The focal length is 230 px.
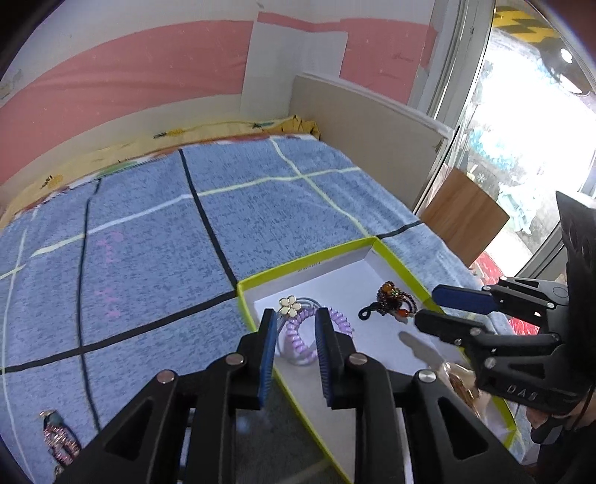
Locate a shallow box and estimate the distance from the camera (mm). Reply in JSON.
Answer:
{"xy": [320, 257], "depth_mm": 199}

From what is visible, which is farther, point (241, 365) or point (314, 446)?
point (314, 446)

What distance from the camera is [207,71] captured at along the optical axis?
81.8 cm

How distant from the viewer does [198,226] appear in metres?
0.235

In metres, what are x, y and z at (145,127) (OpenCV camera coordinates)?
(-0.778, -0.669, 0.869)

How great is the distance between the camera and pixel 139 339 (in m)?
0.145

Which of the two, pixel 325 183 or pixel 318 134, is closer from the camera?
pixel 325 183

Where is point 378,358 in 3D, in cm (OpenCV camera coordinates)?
(7.0, 8.5, 16.8)

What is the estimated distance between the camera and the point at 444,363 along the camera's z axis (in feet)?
0.453

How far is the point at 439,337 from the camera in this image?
12.1cm

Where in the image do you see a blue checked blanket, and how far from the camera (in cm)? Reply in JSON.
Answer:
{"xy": [149, 231], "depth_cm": 22.0}

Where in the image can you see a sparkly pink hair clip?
[60, 439]

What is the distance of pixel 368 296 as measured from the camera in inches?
8.25

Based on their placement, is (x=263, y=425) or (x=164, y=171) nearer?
(x=263, y=425)

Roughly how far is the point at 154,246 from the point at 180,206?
0.067 meters

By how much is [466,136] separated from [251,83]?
1.094 meters

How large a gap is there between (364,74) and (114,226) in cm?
105.6

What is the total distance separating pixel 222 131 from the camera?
1.048 metres

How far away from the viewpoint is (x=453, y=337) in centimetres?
11.1

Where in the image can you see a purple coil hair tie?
[295, 337]

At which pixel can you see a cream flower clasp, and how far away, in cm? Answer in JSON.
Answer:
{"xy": [289, 305], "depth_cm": 17.0}

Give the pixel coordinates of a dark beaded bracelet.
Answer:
(391, 302)

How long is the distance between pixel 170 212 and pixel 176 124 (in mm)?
1078
